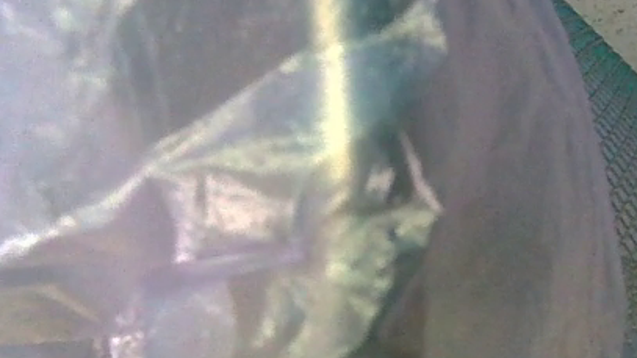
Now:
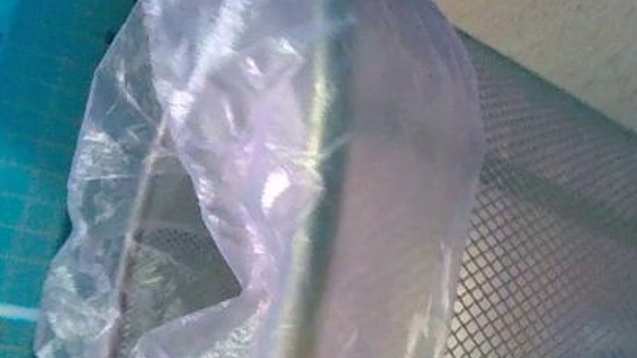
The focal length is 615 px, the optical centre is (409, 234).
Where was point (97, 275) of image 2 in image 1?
out of view
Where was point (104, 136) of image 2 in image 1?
out of view
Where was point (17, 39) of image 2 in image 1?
out of view
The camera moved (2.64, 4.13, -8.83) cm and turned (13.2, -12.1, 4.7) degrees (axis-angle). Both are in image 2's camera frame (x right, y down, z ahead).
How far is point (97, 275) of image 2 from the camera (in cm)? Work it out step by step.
In image 1: out of view, so can't triangulate
Depth by eye: about 31.5 cm
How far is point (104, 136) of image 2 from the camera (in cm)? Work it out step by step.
In image 1: out of view, so can't triangulate
Depth by eye: about 29.7 cm
